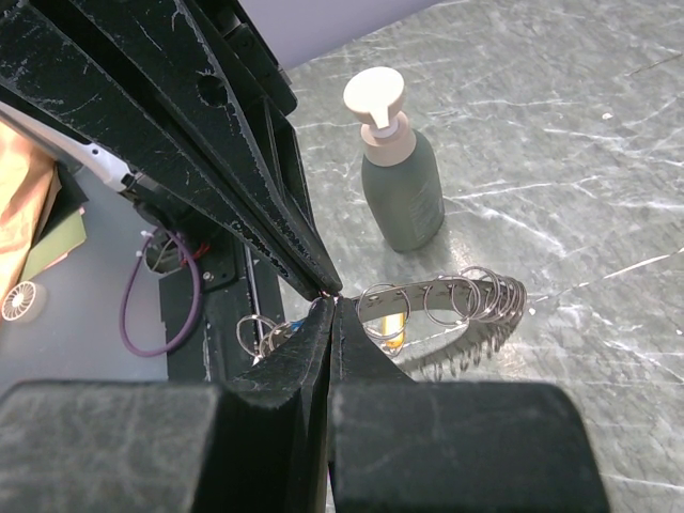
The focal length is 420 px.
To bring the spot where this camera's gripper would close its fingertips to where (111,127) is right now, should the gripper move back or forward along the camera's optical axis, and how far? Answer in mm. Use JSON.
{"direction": "back", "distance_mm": 31}

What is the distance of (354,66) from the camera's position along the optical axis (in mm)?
653

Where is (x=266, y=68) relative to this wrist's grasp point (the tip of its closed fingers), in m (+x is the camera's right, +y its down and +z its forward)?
(-0.027, -0.090, 0.013)

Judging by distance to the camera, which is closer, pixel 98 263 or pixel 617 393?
pixel 617 393

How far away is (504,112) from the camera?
1.741 feet

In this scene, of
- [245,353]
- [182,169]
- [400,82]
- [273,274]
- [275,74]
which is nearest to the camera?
[182,169]

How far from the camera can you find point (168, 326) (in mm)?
530

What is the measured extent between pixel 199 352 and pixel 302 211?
390 millimetres

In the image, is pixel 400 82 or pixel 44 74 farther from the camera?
pixel 400 82

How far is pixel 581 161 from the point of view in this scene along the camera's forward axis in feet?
1.542

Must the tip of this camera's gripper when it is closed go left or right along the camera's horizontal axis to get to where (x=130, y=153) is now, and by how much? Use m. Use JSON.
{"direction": "left", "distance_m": 0.059}

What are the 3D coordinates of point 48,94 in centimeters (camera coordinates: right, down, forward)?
(-7.8, -4.2, 10.8)

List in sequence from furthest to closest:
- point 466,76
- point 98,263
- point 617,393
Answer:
point 98,263 → point 466,76 → point 617,393

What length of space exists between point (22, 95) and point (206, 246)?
1.539 ft

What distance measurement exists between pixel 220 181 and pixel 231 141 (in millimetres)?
14

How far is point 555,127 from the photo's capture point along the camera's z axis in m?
0.500

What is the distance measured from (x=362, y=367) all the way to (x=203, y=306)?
483 millimetres

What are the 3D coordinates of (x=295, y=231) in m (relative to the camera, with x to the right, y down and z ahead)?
(-0.019, -0.008, 0.144)

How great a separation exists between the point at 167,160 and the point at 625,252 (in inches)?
17.21

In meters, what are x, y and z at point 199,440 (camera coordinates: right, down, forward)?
(-0.011, 0.014, 0.031)

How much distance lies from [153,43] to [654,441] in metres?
0.435

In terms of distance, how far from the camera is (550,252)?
0.435 m

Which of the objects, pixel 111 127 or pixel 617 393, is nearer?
pixel 111 127

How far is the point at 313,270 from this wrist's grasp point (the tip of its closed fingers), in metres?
0.015

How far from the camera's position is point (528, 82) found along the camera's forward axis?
21.29 inches

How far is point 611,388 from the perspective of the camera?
366mm

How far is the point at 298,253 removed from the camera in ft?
0.483
